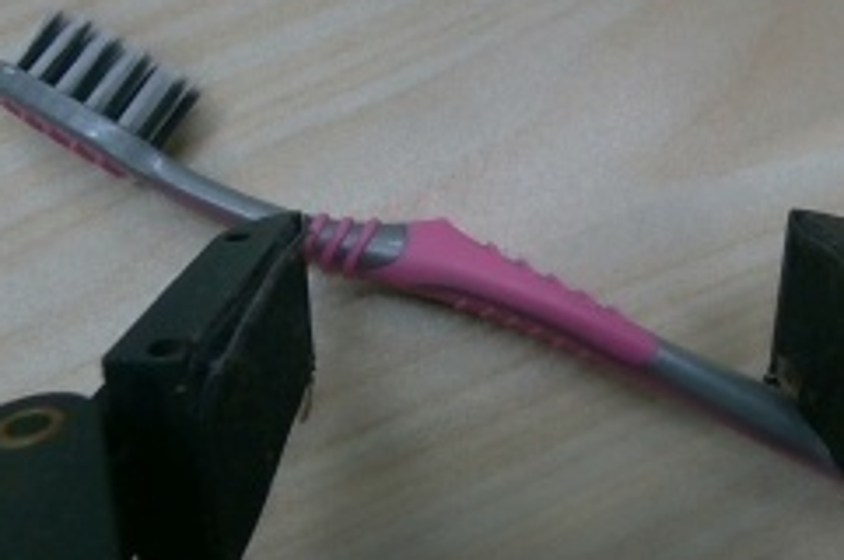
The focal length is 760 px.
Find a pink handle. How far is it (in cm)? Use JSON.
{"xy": [446, 267], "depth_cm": 10.6}
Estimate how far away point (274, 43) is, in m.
0.123
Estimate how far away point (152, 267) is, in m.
0.113
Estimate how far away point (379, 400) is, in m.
0.110
